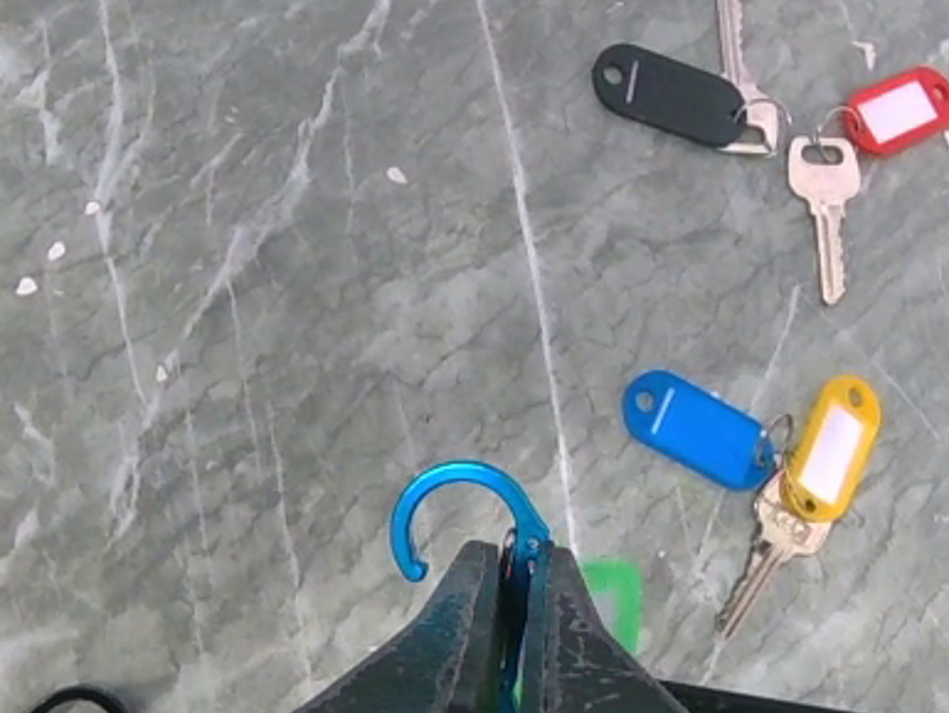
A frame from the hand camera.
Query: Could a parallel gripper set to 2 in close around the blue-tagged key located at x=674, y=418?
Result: Yes.
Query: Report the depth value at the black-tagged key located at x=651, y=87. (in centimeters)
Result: 28 cm.
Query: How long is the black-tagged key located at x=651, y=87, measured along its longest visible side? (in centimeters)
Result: 5 cm.
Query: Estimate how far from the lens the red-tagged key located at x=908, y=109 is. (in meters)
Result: 0.31 m.
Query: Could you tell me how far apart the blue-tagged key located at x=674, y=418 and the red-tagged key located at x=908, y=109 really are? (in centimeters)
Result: 14 cm.
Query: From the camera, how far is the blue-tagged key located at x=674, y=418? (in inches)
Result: 11 in.
